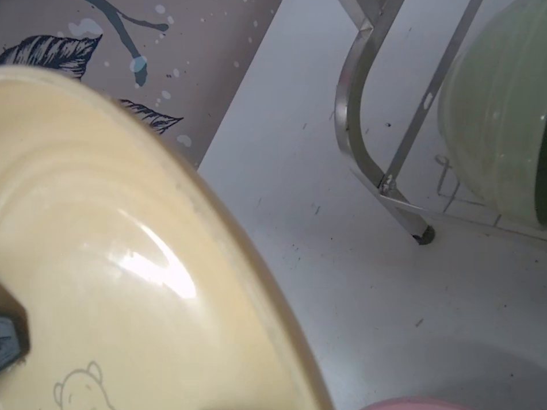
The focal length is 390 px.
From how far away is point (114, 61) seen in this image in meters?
0.59

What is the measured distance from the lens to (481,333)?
26.8 cm

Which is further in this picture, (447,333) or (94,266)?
(447,333)

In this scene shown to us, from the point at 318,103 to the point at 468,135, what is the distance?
1.050 ft

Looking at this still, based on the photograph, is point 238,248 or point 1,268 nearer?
point 238,248

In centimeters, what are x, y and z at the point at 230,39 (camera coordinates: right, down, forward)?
(-7.6, -27.2, 70.0)

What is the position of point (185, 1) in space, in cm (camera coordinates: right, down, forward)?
(-14.3, -30.7, 64.1)

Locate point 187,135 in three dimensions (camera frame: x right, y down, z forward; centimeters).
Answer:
(-15.1, -11.3, 68.7)

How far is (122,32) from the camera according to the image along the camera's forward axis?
59.4 cm

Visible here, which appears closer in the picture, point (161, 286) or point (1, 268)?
point (161, 286)

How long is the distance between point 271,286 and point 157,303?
0.06 meters

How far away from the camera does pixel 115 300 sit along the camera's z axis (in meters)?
0.12

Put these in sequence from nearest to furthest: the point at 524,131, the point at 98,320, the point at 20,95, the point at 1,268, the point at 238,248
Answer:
the point at 238,248 < the point at 20,95 < the point at 98,320 < the point at 1,268 < the point at 524,131

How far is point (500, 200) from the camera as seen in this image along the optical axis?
19.0cm

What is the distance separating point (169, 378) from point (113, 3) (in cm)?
60.9

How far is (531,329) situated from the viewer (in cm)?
25.0

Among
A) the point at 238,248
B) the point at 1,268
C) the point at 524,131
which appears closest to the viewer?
the point at 238,248

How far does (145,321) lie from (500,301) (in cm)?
25.4

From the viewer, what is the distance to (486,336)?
0.27 meters

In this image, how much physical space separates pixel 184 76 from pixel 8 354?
58.5cm

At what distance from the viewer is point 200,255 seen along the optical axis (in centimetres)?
9.1

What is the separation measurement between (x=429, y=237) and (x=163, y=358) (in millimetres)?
265

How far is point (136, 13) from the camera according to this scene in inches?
23.65
